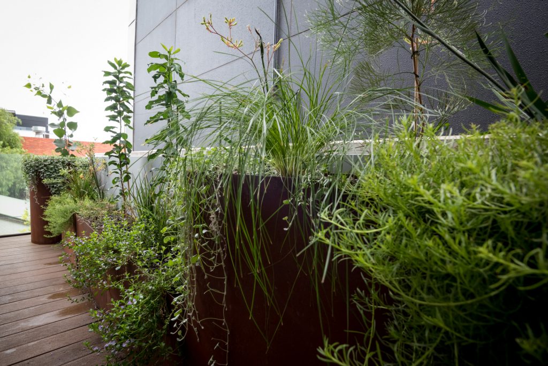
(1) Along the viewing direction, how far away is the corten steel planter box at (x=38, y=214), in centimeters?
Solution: That's 313.3 cm.
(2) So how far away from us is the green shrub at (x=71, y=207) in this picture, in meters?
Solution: Looks like 2.609 m.
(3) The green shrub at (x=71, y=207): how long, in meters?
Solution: 0.533 m or so.
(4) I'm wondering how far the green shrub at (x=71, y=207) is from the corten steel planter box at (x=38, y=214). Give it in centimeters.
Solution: About 81.2 cm.
